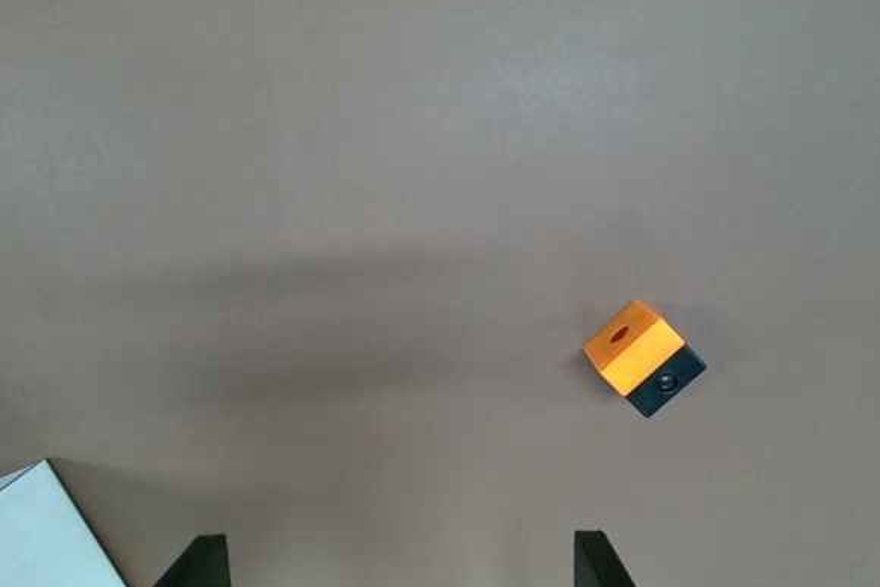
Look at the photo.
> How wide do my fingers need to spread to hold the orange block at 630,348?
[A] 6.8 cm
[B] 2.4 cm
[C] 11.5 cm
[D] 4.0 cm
A
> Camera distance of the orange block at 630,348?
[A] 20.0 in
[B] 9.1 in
A
